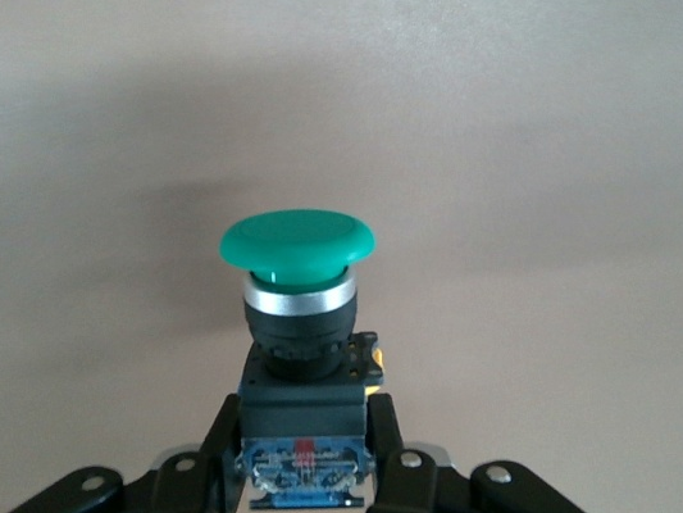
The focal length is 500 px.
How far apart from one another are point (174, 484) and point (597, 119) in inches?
9.52

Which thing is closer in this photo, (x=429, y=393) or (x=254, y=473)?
(x=254, y=473)

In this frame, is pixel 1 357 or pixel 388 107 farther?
pixel 1 357

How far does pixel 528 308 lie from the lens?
11.09 inches

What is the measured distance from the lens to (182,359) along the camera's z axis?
0.924ft

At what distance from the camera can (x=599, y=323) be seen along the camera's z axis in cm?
28.8

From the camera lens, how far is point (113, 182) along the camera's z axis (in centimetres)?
24.1

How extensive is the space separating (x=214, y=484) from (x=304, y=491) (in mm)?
27

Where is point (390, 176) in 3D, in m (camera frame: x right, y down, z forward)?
(0.024, -0.040, 0.248)

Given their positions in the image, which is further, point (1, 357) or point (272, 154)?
point (1, 357)

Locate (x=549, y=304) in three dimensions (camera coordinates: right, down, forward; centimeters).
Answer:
(11.7, 2.7, 28.1)

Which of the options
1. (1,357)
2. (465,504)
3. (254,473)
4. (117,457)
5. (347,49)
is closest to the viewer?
(465,504)

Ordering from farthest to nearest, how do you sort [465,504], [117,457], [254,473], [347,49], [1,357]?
[117,457]
[1,357]
[347,49]
[254,473]
[465,504]

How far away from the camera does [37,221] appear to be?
247 millimetres

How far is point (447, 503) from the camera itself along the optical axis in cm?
10.9

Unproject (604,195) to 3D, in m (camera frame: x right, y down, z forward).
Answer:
(0.138, -0.032, 0.258)

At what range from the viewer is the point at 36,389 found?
284mm

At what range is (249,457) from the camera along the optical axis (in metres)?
0.132

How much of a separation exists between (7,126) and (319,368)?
0.203 m

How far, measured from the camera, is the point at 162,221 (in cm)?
25.0

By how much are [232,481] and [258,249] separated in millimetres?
64

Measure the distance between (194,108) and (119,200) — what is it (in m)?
0.060
